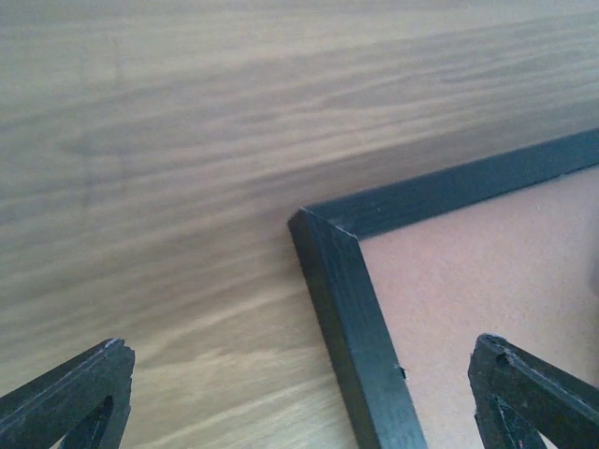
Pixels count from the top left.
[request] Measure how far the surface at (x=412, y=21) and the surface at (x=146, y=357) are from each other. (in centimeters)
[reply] 22.0 centimeters.
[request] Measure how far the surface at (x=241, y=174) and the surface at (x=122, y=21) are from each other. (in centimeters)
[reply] 8.8 centimeters.
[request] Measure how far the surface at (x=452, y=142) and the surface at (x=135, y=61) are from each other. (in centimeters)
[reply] 16.2 centimeters.
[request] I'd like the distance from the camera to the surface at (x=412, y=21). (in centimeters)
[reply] 20.9 centimeters.
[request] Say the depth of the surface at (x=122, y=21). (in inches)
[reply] 6.4 inches.
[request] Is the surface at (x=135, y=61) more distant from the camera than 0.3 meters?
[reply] No.
